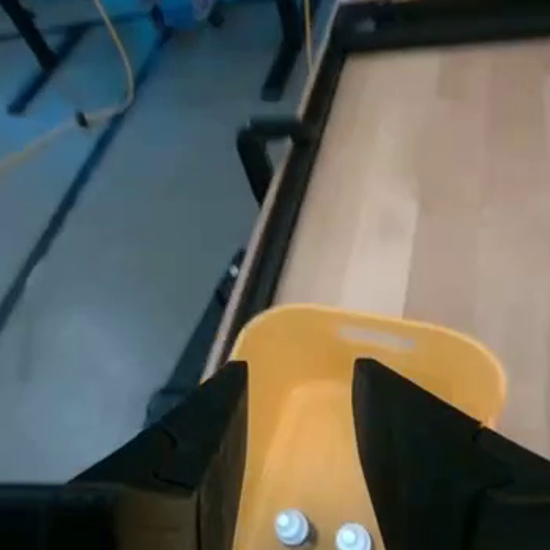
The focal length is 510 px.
Operator check: the small white-capped bottle at x=353, y=542 left or right of TCP? Use a full sentence.
The small white-capped bottle at x=353, y=542 lies to the gripper's right.

Could you estimate how far the yellow bin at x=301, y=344 is from the fingertips of the gripper? Use a full sentence.
From the fingertips, the distance to the yellow bin comes to 21.2 cm.

How far should the end effector advance along its axis to be level with the small white-capped bottle at x=353, y=542? Use a full sentence.
Projected onto the approach axis, the distance from the fingertips to the small white-capped bottle at x=353, y=542 comes to 10.1 cm.

how far is the small white-capped bottle at x=353, y=542 off the gripper line vertically in the hand cam
Use a full sentence.
Measured in the wrist cam image, the small white-capped bottle at x=353, y=542's vertical distance from the end effector's aim line is 15.3 cm down.

